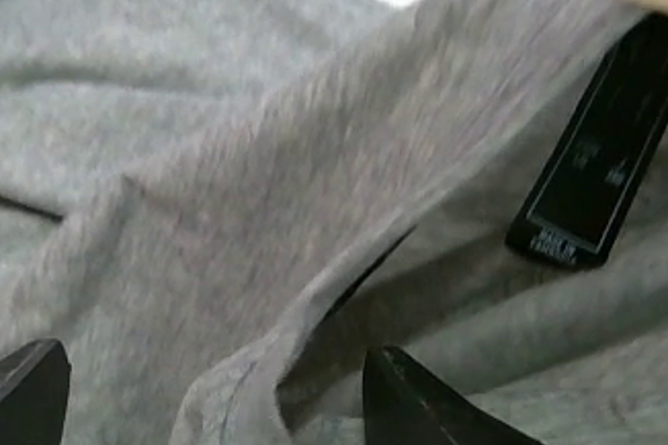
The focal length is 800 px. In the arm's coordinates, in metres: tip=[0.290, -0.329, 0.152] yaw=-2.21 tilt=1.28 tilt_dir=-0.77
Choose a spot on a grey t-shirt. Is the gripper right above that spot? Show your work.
Grey t-shirt: at (146, 210)
Where the gripper would land: (117, 420)
Gap right in the image ≈ -0.002 m
Gap up in the image ≈ 0.047 m
Image right, in the arm's axes = (cos(yaw), sin(yaw)) = (cos(-2.21), sin(-2.21)) = (-0.597, -0.803)
Image up, in the arm's axes = (-sin(yaw), cos(yaw)) = (0.803, -0.597)
Move = gap right × image right + gap up × image up = -0.002 × (-0.597, -0.803) + 0.047 × (0.803, -0.597) = (0.039, -0.026) m
New position = tip + move = (0.290, -0.329) + (0.039, -0.026) = (0.329, -0.355) m
Length of the move = √(0.039² + (-0.026)²) = 0.047 m
Lined up (within 0.02 m)? 0.047 ≥ 0.02, so no
